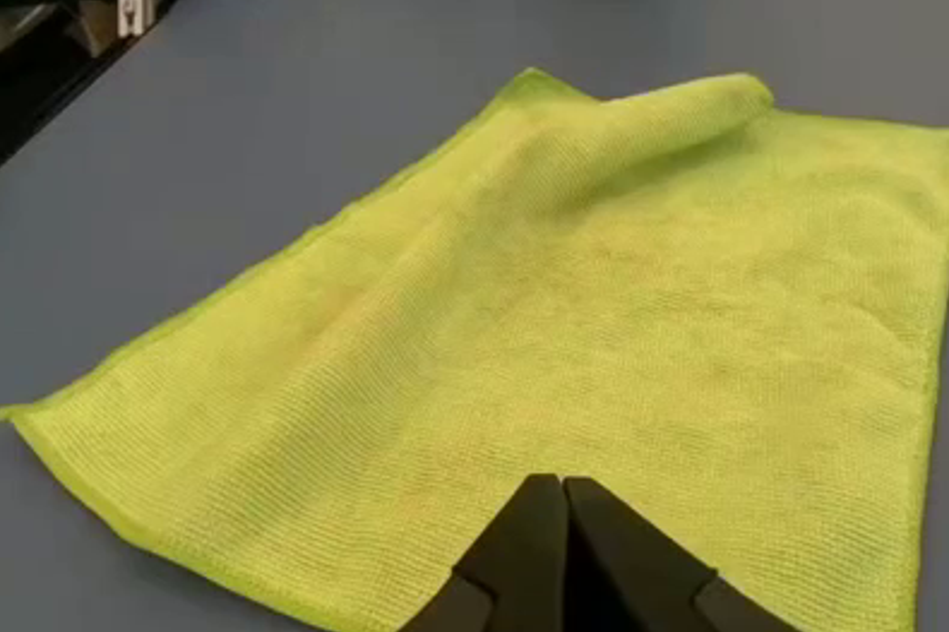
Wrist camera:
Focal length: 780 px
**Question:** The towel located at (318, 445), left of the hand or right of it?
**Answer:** Left.

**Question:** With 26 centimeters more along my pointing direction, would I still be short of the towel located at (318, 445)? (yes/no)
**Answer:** No.

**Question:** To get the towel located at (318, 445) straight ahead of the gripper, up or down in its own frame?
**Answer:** Down.

